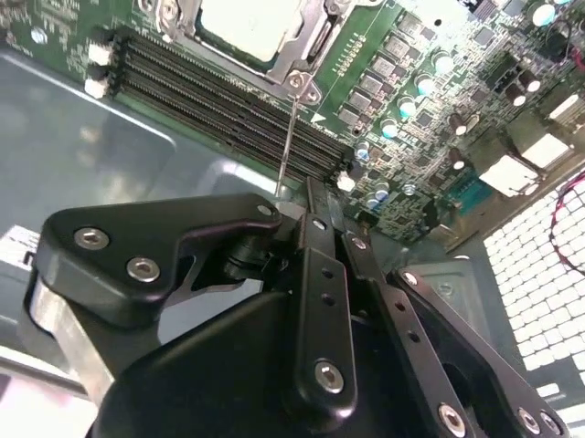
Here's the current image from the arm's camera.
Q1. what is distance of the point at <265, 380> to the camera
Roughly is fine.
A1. approximately 6 centimetres

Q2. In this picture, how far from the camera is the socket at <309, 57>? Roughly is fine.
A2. approximately 18 centimetres

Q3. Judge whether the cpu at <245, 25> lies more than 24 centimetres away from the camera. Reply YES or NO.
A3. NO

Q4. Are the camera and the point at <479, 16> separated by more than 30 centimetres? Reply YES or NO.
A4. NO

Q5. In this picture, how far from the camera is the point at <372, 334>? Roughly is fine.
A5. approximately 9 centimetres

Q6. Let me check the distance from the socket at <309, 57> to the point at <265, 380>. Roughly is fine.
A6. approximately 16 centimetres

